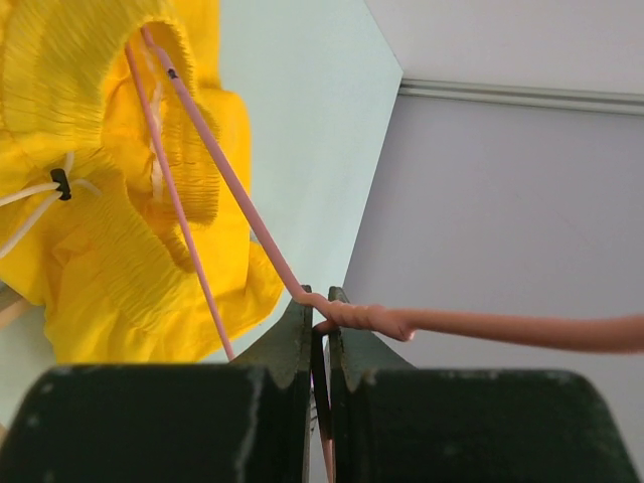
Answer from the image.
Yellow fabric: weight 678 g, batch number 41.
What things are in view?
Yellow fabric garment, pink cord or tube, white drawstring with black toggle, dark gripper jaws
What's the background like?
Plain pale surfaces, white to grey
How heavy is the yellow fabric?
678 g
Is the point located at column 91, row 252 at a shallower depth than the surface at column 347, row 74?
yes
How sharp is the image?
The middle of the photo is fairly clear, but the nearest part of the pink cord is blurry.
